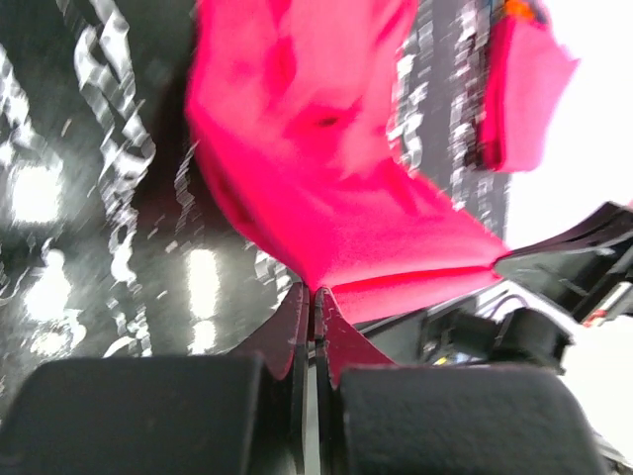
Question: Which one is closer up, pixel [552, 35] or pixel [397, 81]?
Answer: Pixel [397, 81]

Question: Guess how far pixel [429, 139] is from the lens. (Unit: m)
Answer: Roughly 0.471 m

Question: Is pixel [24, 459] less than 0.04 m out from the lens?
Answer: Yes

